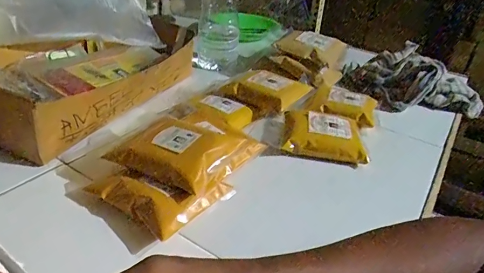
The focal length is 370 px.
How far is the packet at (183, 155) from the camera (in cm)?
43.2
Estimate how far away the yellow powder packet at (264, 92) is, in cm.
61.9
